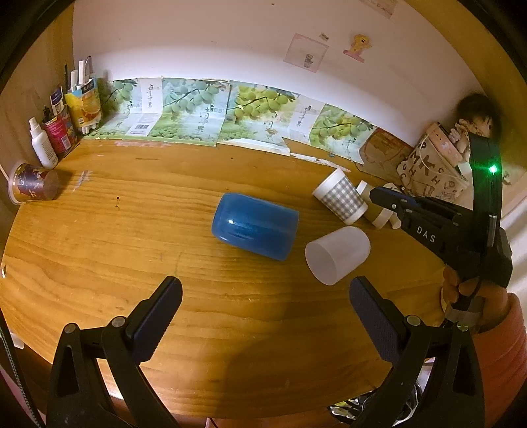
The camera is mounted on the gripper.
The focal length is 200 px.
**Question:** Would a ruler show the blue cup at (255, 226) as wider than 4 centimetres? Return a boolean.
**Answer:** True

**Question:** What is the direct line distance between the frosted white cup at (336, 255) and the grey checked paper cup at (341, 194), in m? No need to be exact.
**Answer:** Approximately 0.12 metres.

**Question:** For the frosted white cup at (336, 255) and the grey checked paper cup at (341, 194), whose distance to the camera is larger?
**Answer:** The grey checked paper cup.

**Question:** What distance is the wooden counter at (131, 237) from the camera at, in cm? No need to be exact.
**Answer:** Approximately 24 centimetres.

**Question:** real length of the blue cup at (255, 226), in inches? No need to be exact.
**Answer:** Approximately 4 inches.

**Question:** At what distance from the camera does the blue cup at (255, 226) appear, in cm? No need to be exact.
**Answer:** Approximately 25 centimetres.

